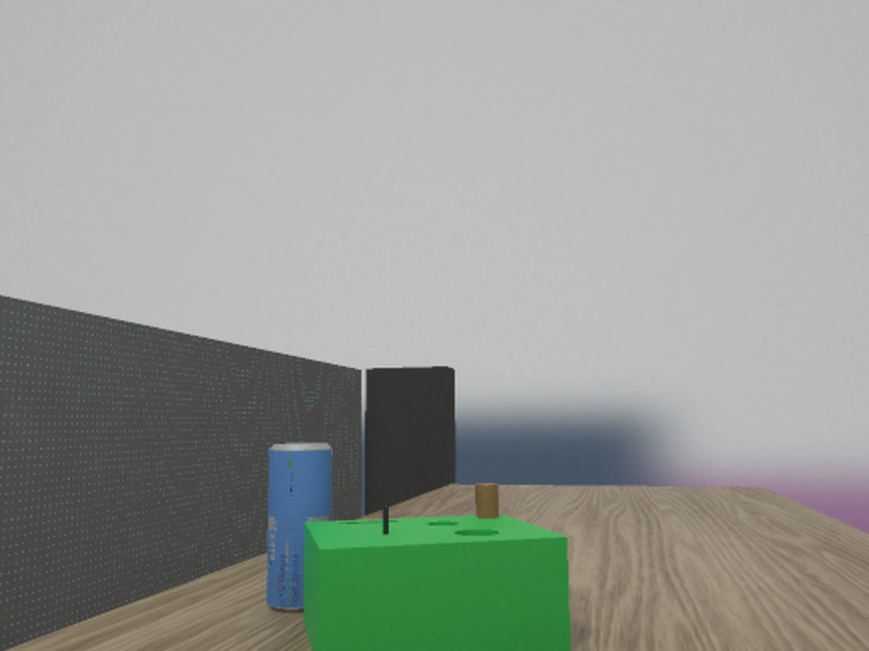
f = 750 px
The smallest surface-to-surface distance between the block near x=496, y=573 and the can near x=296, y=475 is 17 mm.
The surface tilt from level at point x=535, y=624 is 90°.
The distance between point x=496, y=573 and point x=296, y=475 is 201 mm.
